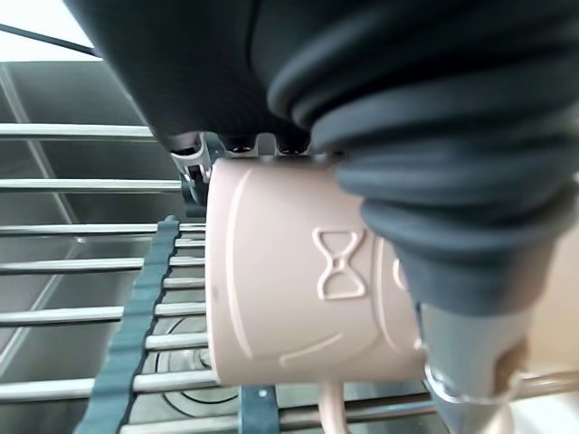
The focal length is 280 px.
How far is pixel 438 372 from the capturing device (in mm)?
77

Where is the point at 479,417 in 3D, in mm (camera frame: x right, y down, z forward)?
(51, 51, 78)

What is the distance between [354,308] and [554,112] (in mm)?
60

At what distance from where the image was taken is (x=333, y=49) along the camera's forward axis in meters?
0.050

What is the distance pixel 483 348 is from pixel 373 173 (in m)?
0.050

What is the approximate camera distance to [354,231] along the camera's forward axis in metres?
0.084

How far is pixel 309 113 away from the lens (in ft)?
0.217

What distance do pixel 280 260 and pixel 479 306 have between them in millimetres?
50

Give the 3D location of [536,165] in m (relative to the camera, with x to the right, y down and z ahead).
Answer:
(0.041, -0.011, 0.048)

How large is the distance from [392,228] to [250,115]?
0.055 metres

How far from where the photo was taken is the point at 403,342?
8.5 cm

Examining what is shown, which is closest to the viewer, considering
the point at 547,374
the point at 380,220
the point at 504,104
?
the point at 504,104

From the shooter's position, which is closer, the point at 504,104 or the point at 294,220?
the point at 504,104

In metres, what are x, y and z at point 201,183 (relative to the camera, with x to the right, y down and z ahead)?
(-0.046, -0.025, 0.141)

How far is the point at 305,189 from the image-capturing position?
0.296 feet

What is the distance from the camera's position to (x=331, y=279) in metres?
0.082

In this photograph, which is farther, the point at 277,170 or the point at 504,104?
the point at 277,170

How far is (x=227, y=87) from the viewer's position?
0.074m

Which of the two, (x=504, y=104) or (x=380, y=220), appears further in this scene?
(x=380, y=220)

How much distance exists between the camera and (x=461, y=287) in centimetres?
6.0

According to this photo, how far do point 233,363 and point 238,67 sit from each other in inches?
3.12

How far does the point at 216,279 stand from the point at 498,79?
2.97 inches

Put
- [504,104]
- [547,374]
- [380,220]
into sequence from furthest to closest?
1. [547,374]
2. [380,220]
3. [504,104]
